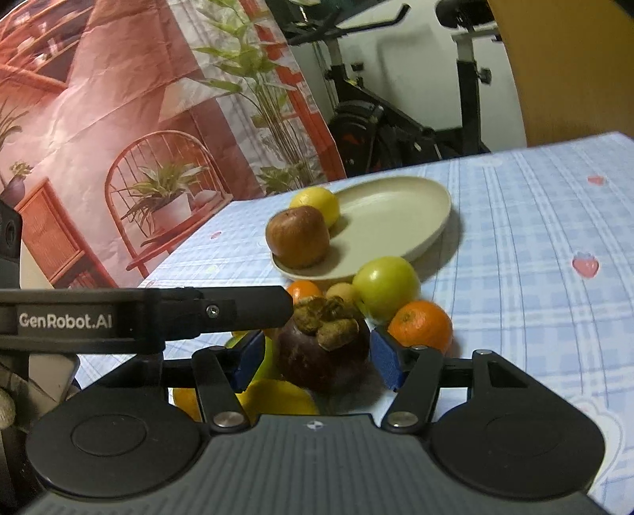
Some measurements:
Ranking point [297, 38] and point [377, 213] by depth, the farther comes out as point [297, 38].
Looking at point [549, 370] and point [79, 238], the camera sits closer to point [549, 370].
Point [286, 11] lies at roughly 1.25 meters from the camera.
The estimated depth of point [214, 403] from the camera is 0.06 meters.
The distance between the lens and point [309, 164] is 1.16 meters.
